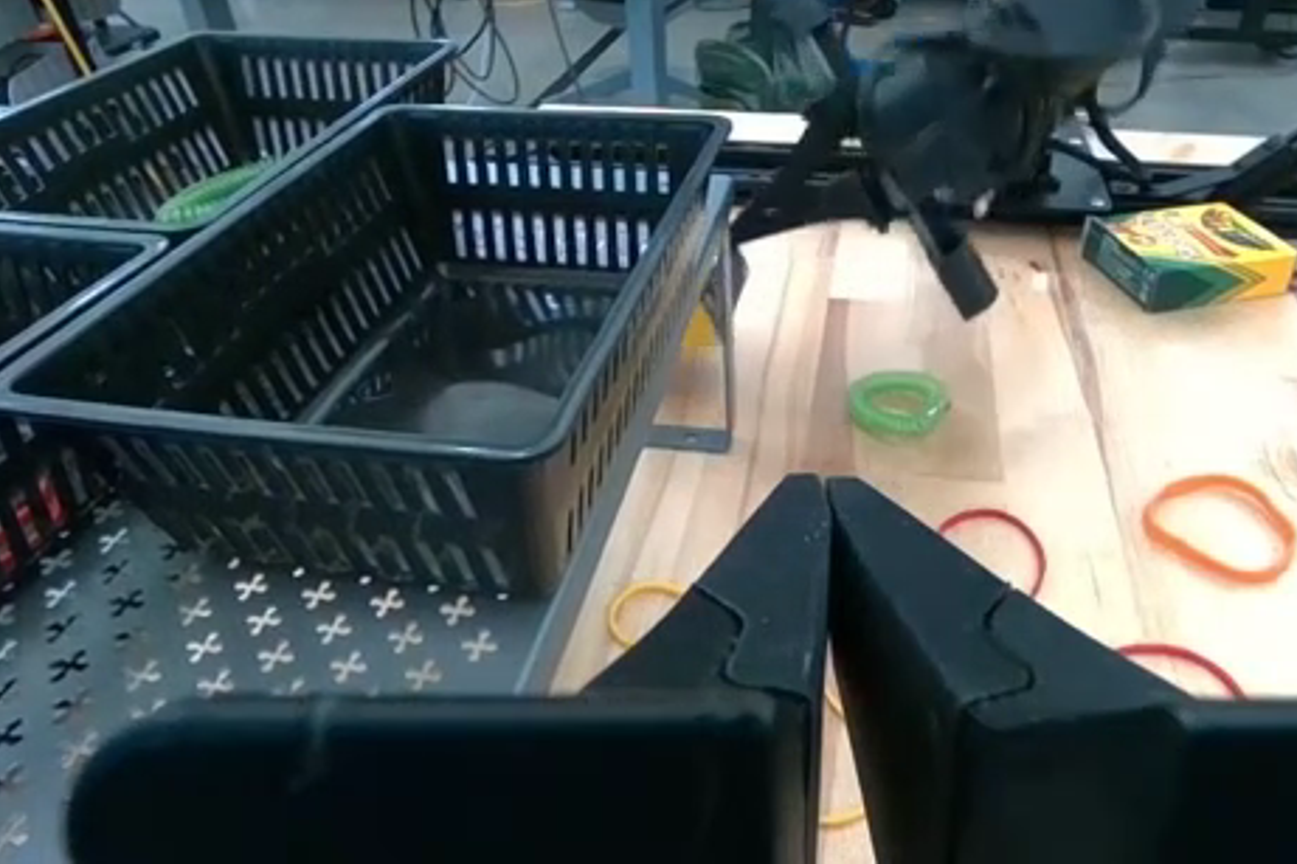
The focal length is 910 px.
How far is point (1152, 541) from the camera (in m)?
0.385
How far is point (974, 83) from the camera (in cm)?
37.0
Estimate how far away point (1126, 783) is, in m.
0.038
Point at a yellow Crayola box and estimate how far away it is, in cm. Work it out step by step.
Position in the image: (1191, 257)
Opposite edges: (1097, 269), (1284, 244)
Size in the image = sqrt((1284 - 1097)**2 + (269 - 244)**2) = 189 px
True size ~ 10.8 cm
Distance = focal length * true size / size in the image = 910 * 10.8 / 189 = 52.0 cm
